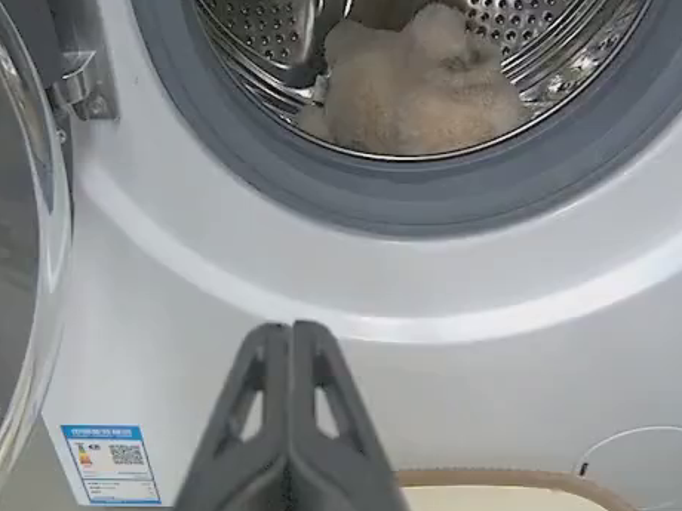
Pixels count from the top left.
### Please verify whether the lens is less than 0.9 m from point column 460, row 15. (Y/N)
Y

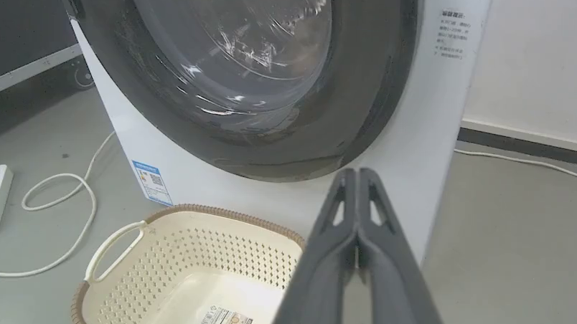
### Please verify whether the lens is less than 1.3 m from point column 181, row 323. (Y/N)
Y

